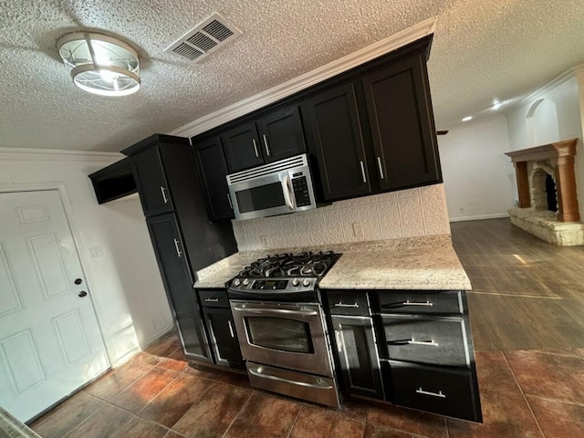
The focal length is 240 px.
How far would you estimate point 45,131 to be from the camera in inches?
81.3

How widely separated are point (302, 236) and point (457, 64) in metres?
2.36

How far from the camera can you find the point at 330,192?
183 centimetres

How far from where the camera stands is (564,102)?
12.3ft

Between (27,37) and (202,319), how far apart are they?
7.00 feet

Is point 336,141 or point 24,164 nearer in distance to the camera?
point 336,141

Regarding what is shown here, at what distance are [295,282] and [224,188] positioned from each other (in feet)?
3.73

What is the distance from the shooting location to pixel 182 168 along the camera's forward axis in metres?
2.23

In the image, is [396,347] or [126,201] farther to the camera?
[126,201]

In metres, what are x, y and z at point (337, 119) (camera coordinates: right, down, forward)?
(0.32, -0.71, 1.72)

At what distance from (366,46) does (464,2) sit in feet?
1.94

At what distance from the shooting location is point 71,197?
2.63 m

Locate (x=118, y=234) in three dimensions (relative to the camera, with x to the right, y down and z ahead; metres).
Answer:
(-2.16, 0.20, 3.00)

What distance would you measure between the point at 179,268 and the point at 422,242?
213 cm

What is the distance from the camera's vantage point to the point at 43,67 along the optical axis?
1.31m

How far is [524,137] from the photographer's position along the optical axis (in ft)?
17.0

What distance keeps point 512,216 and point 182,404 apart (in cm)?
701

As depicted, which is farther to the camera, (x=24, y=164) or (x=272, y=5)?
(x=24, y=164)

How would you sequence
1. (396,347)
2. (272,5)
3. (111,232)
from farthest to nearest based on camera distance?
1. (111,232)
2. (396,347)
3. (272,5)

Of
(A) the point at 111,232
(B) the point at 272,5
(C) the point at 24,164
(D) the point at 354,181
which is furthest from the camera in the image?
(A) the point at 111,232

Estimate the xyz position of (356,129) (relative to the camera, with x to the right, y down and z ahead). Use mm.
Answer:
(445, -621, 1668)

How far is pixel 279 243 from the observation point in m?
2.49

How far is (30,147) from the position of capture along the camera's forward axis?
2324mm
